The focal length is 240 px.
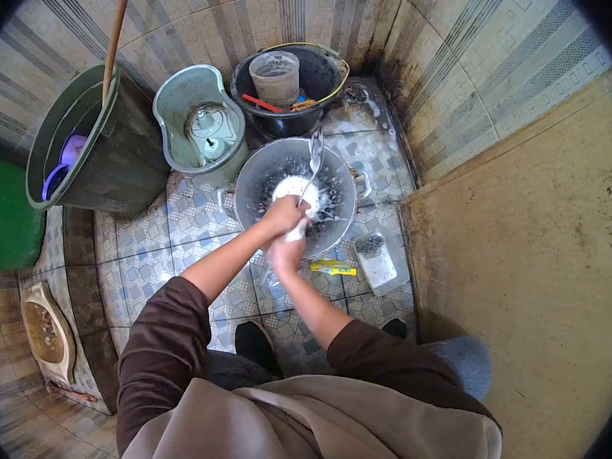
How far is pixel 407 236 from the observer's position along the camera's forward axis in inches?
24.67

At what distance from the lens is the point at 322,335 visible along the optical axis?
0.364 meters

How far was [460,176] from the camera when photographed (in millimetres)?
345

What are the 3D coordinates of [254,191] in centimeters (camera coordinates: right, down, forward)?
(-14.2, -10.5, 63.6)

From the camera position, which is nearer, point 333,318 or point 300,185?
point 333,318

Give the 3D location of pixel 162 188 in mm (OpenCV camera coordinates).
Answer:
(-476, -139, 669)

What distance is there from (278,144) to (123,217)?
62.6 centimetres

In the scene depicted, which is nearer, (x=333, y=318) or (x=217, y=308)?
(x=333, y=318)

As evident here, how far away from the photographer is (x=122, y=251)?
654 millimetres

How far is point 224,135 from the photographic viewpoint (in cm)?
68.8

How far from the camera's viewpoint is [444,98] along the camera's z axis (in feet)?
1.420

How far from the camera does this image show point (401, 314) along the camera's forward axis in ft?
2.134

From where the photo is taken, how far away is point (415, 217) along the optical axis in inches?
21.88

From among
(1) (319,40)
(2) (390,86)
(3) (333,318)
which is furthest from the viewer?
(2) (390,86)

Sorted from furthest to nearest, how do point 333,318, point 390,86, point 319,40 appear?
point 390,86
point 319,40
point 333,318

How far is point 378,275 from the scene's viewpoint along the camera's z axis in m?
0.654

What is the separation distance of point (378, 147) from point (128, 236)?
0.917 m

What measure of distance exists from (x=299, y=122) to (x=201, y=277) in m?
0.553

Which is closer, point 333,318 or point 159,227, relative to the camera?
point 333,318

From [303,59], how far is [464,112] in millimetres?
483

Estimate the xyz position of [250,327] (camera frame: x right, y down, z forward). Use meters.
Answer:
(-0.158, 0.283, 0.622)

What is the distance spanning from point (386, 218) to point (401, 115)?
0.354m

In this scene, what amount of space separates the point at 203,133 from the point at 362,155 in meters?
0.535
